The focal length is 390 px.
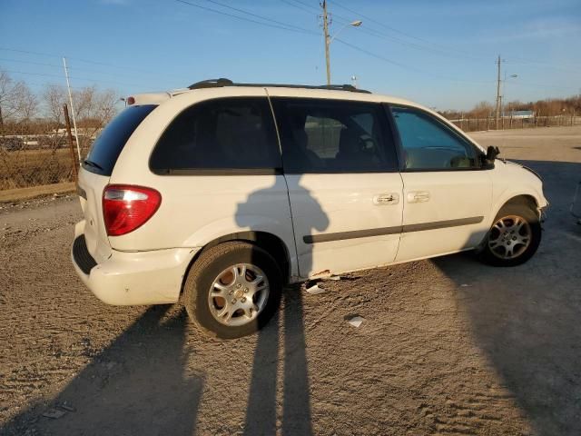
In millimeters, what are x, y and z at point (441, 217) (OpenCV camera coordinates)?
(1451, -4, 3750)

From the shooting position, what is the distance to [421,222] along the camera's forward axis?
3.66 m

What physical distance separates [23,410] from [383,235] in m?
2.89

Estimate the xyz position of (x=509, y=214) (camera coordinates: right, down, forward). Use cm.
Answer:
(237, -3, 422)

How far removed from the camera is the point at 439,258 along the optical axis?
15.7 ft

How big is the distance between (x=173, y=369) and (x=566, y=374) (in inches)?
105

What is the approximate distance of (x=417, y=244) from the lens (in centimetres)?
374

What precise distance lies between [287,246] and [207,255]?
644mm

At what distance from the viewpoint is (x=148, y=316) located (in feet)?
11.5

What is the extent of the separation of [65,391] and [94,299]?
1463mm

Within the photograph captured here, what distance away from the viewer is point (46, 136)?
37.7 feet

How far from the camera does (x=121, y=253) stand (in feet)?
8.78

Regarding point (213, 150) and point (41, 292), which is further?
point (41, 292)

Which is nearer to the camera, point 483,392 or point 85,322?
point 483,392

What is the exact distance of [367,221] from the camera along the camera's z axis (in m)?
3.38

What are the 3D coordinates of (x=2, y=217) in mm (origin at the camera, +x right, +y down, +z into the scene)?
(-5618, -9, 7613)

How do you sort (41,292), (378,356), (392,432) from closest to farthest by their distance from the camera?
(392,432)
(378,356)
(41,292)

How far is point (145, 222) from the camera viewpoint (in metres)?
2.61

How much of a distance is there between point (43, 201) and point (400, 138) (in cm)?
896

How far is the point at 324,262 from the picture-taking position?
3357 millimetres

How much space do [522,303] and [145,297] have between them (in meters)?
3.27

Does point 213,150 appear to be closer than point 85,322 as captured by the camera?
Yes

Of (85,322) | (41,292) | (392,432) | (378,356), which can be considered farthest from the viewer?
(41,292)
